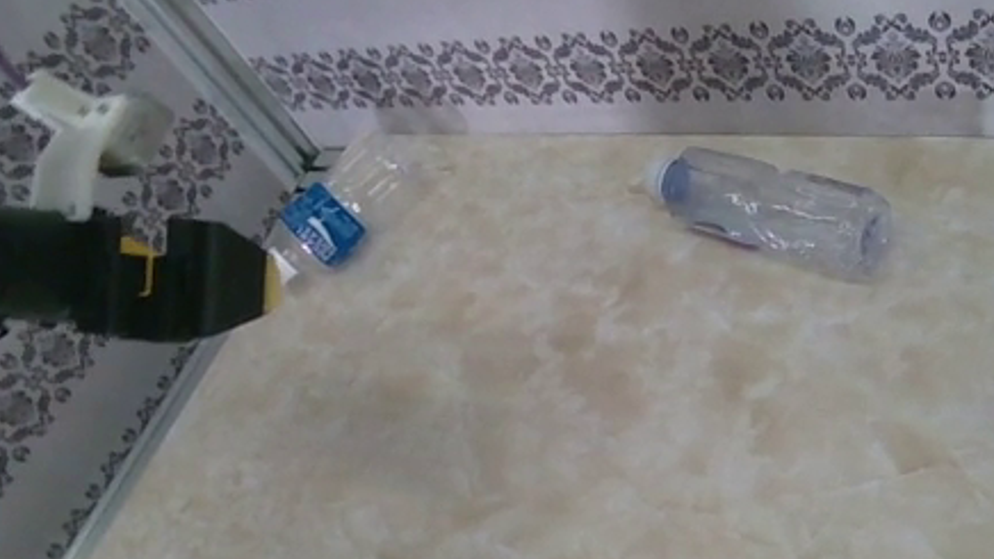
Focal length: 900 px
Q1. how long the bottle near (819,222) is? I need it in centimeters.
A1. 17.9

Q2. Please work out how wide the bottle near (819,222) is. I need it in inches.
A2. 2.1

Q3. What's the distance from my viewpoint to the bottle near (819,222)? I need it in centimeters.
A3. 58.8

